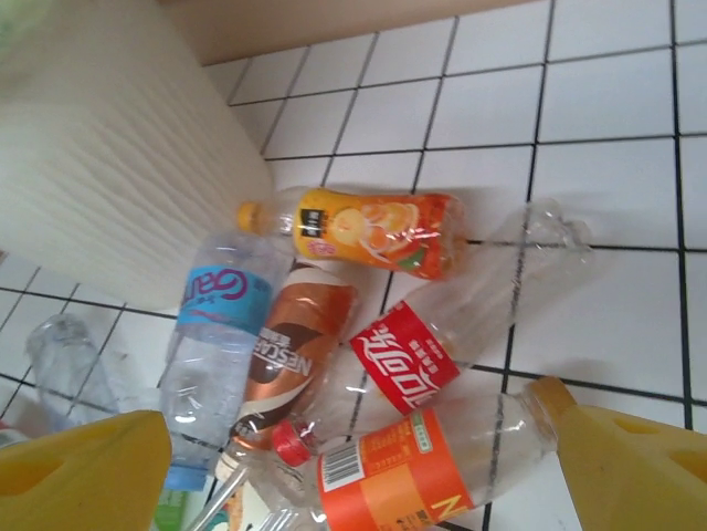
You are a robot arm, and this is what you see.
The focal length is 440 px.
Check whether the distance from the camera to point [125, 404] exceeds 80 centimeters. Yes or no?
no
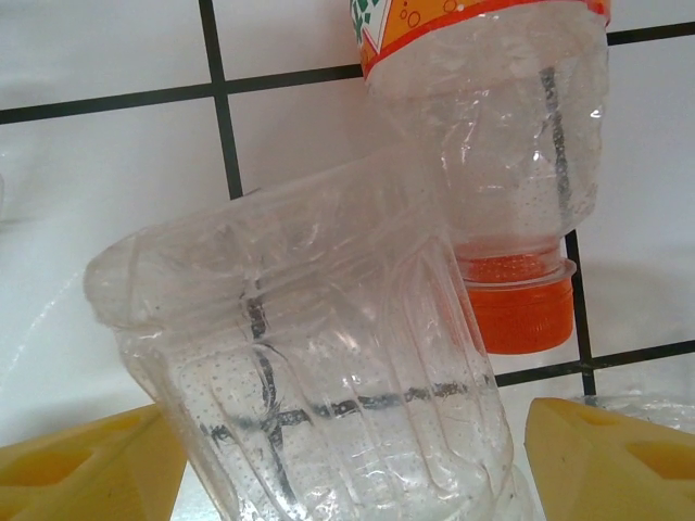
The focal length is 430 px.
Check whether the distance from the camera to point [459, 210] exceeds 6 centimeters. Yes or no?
yes
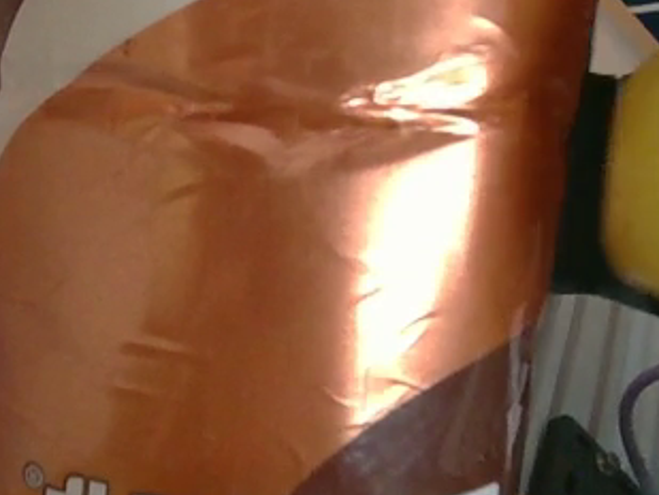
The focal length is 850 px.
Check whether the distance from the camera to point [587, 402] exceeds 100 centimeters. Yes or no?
no
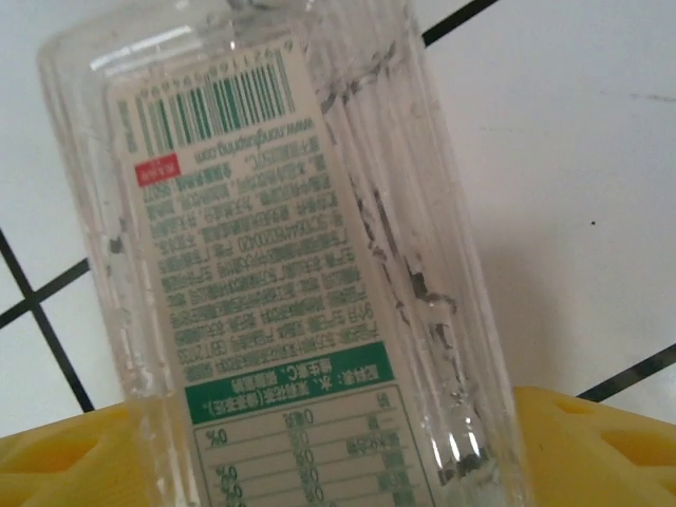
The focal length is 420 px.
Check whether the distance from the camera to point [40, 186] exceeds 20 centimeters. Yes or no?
no
